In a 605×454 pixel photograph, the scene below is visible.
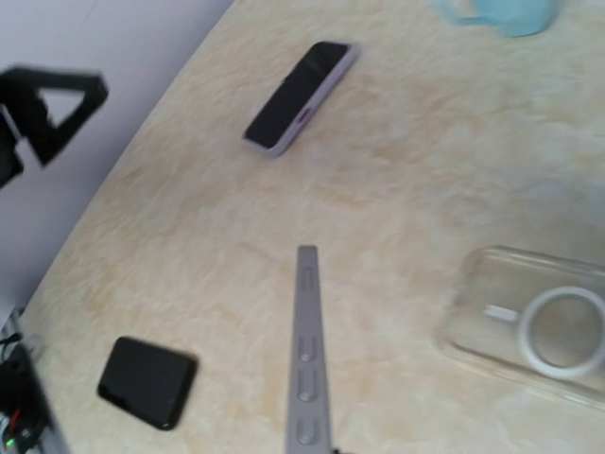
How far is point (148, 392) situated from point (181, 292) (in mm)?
107

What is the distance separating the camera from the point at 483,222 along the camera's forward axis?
1.056 feet

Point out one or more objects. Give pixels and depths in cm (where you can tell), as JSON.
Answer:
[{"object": "phone", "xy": [299, 93], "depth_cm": 51.3}, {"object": "clear case", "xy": [534, 327]}]

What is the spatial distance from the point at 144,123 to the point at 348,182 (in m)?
0.495

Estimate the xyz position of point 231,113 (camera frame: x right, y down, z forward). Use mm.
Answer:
(-87, -148, 613)

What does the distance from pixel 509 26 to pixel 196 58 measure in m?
0.565

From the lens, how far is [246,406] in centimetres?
36.9

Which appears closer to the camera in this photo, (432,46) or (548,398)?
(548,398)

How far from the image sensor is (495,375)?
0.268 metres

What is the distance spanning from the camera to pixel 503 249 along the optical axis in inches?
11.97

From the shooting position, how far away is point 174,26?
0.815 metres

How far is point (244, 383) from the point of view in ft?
1.255

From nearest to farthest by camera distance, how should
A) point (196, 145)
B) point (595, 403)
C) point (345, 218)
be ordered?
point (595, 403)
point (345, 218)
point (196, 145)

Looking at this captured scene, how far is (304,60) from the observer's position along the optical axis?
54.3 centimetres

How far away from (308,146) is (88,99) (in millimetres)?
253

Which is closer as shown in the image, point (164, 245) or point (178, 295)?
point (178, 295)

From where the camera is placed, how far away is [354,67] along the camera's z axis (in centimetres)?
50.0

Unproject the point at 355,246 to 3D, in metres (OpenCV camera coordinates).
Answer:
(0.046, 0.015, 0.382)
